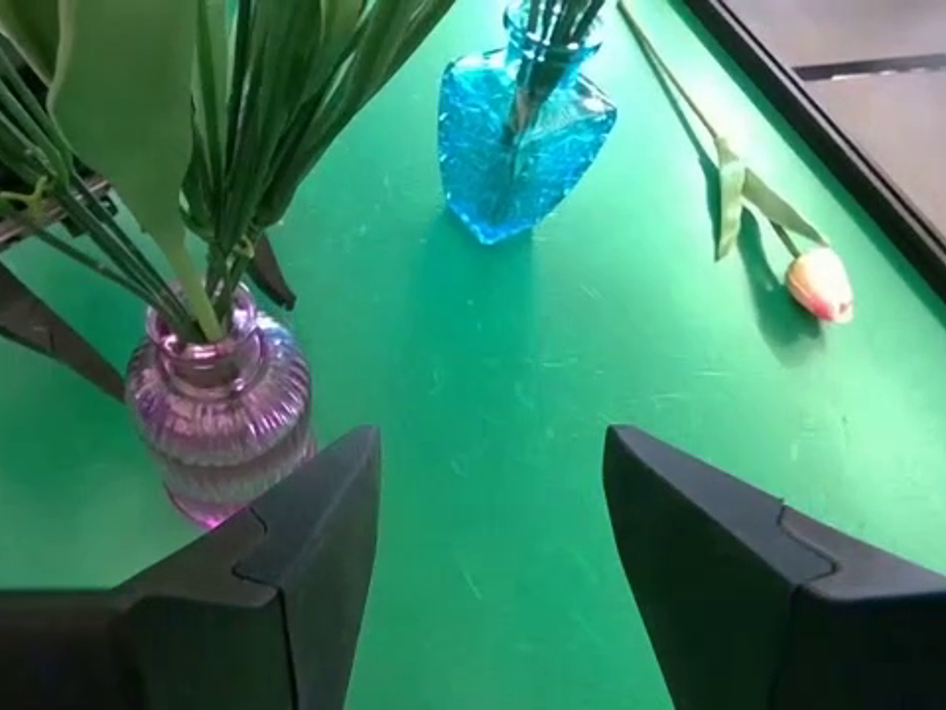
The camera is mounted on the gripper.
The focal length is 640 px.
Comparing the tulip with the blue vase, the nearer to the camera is the blue vase.
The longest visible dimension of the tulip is 0.045 m.
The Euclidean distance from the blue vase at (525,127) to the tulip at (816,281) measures 0.206 m.
